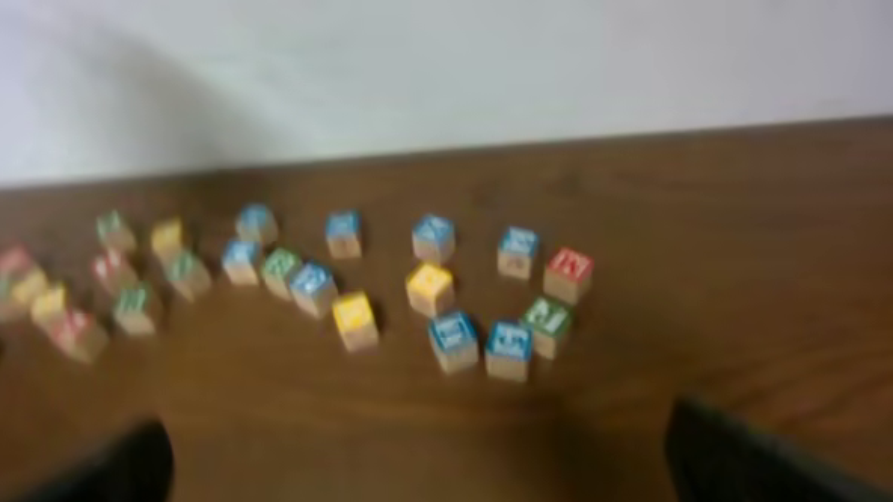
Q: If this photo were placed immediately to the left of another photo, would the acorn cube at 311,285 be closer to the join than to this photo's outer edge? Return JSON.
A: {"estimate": "no"}
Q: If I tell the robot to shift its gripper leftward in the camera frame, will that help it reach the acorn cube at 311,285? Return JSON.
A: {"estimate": "yes"}
